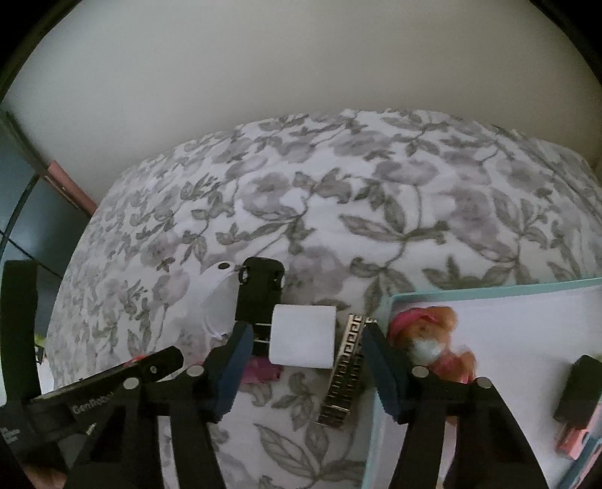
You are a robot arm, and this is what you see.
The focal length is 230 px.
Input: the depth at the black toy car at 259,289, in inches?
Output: ~6.6 in
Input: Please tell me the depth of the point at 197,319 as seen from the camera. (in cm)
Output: ~20.4 cm
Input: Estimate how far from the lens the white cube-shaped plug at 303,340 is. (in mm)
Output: ~140 mm
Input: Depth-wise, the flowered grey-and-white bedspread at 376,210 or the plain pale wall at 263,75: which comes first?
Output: The flowered grey-and-white bedspread
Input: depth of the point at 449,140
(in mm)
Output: ~218 mm
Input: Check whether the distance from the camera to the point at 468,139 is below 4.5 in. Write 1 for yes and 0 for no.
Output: 0
